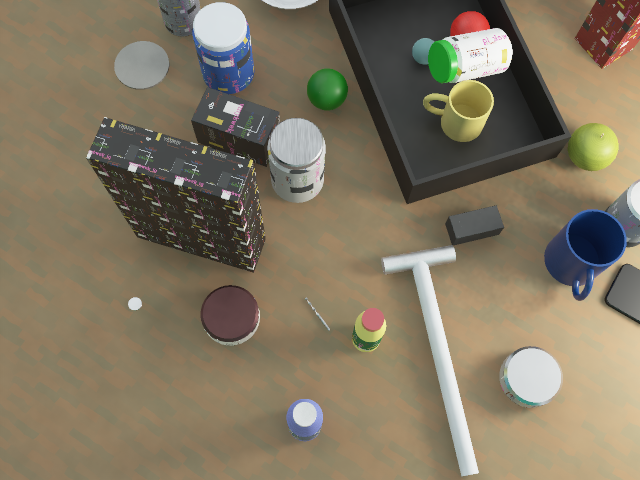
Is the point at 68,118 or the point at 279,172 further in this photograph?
the point at 68,118

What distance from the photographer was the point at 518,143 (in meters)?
1.24

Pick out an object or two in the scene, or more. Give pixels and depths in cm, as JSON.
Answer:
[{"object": "can", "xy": [531, 377], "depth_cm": 108.7}, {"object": "ball", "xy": [422, 50], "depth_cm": 125.0}]

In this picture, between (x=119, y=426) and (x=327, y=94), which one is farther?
(x=327, y=94)

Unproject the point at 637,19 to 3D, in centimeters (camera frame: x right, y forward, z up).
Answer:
(48.4, 116.4, 33.6)

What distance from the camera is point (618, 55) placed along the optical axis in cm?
128.1

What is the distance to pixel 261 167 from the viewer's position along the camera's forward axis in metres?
1.22

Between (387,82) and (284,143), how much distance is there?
0.28 metres

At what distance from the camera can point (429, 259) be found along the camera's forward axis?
1.15 meters

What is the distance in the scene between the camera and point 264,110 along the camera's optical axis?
117.0 cm

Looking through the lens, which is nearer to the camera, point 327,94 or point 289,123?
point 289,123

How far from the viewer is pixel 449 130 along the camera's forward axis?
4.020 ft

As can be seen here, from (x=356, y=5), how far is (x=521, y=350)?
64.9 cm

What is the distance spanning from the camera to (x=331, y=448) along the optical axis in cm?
108.5

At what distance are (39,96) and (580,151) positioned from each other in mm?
875

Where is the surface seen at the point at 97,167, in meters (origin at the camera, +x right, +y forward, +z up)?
(-0.270, 0.926, 0.088)

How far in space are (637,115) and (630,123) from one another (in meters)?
0.02

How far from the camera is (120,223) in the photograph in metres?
1.19
